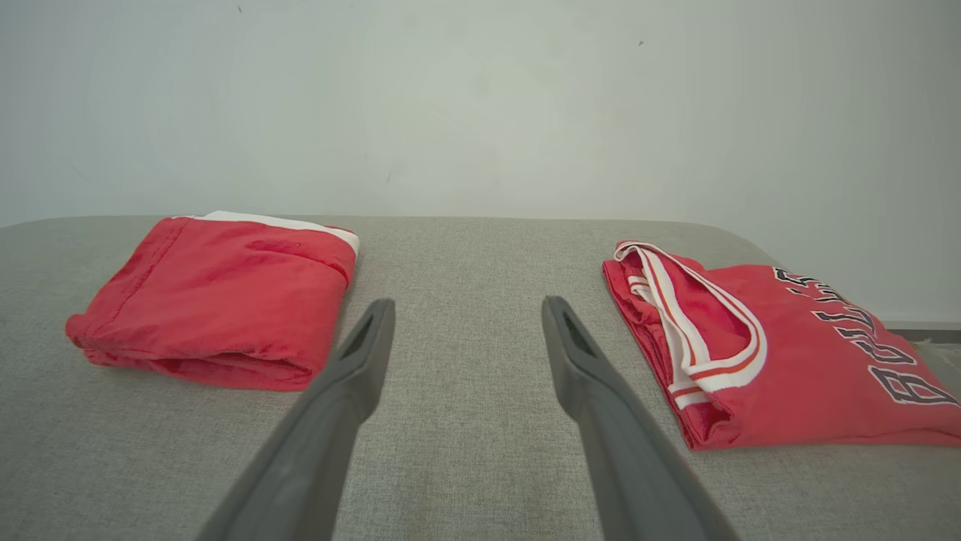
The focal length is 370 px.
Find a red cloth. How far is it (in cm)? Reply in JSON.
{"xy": [212, 314], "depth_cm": 21.5}
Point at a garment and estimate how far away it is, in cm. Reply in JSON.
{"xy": [782, 367], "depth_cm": 21.4}
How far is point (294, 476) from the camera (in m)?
0.060
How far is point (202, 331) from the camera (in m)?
0.204
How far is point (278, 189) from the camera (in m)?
0.634
